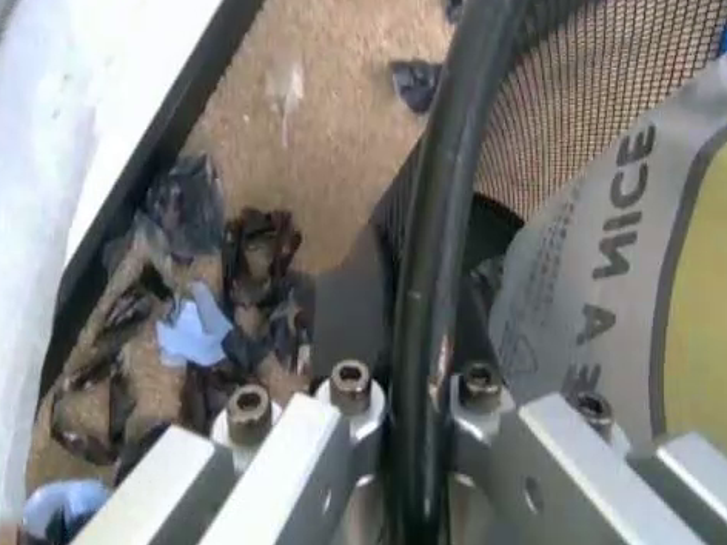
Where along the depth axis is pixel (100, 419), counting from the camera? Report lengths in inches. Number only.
14.8
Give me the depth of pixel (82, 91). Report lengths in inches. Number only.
8.0
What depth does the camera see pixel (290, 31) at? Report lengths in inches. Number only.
18.5
